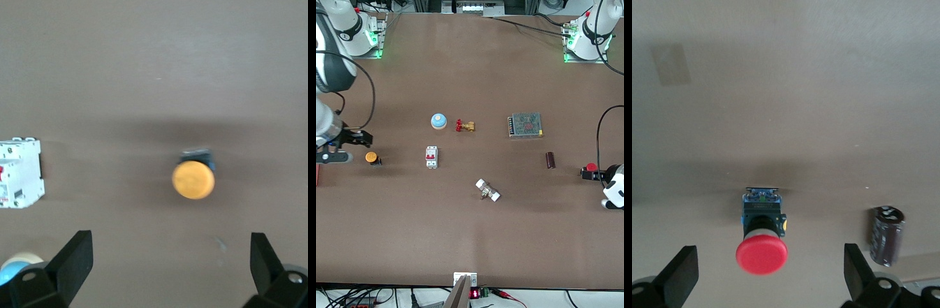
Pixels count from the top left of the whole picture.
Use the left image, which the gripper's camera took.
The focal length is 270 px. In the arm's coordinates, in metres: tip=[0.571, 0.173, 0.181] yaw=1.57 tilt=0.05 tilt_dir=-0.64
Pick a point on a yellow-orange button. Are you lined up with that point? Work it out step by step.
Yellow-orange button: pixel (193, 179)
Spot straight below the gripper: (183, 183)
Offset right in the picture ≈ 0.010 m
Offset up in the picture ≈ 0.005 m
Picture right, in the arm's axes = (cos(yaw), sin(yaw)) = (cos(1.57), sin(1.57)) = (0.001, 1.000)
Picture up, in the arm's axes = (-sin(yaw), cos(yaw)) = (-1.000, 0.001)
Move = offset right × picture right + offset up × picture up = 0.010 × (0.001, 1.000) + 0.005 × (-1.000, 0.001) = (-0.005, 0.010) m
Target = tip + move = (0.571, 0.173) + (-0.005, 0.010) = (0.566, 0.183) m
Length of the move = √((-0.005)² + 0.010²) = 0.011 m
Lined up (within 0.02 m)? 0.011 < 0.02, so yes
